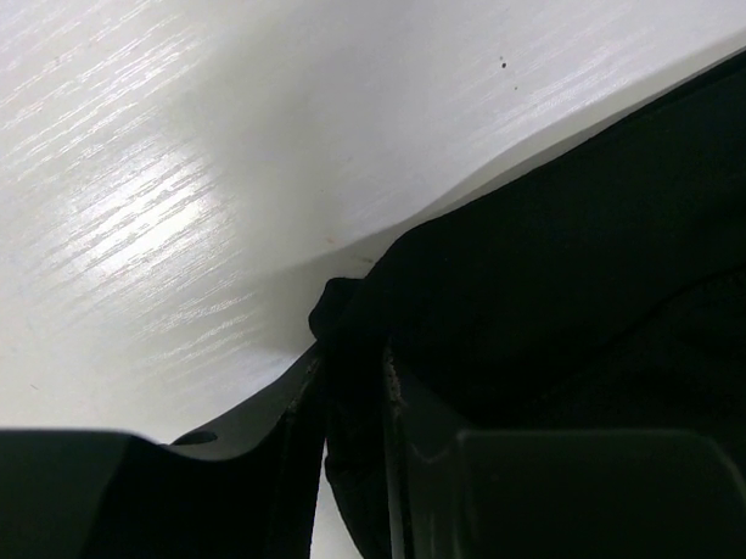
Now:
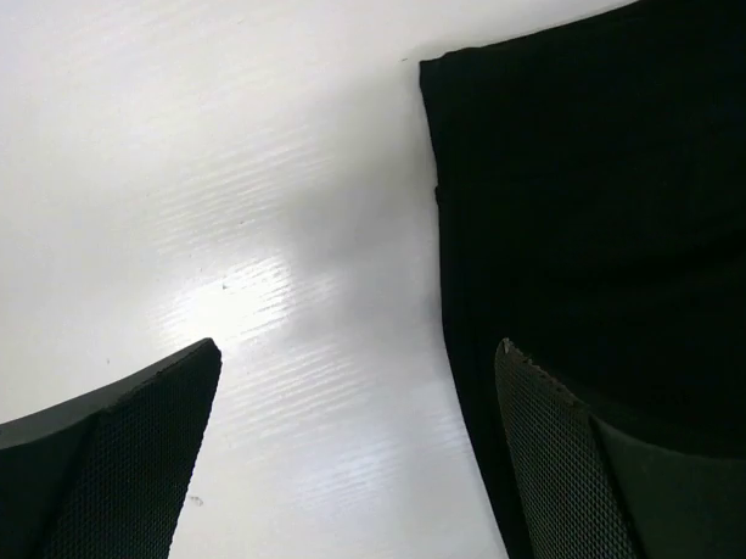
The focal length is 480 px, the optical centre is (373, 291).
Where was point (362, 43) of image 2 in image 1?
out of view
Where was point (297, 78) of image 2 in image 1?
out of view
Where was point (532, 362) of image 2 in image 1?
on the gripper
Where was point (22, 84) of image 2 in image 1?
out of view
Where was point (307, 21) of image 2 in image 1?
out of view
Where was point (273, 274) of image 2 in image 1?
out of view
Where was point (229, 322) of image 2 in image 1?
out of view
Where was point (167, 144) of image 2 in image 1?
out of view
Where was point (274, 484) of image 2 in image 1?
out of view
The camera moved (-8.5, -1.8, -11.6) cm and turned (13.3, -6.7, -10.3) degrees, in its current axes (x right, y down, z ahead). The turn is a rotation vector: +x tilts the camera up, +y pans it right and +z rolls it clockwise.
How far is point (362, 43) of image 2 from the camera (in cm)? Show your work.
In image 1: out of view, so can't triangulate
Depth by eye: about 22.9 cm
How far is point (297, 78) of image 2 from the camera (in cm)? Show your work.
In image 1: out of view, so can't triangulate
Depth by eye: about 23.2 cm
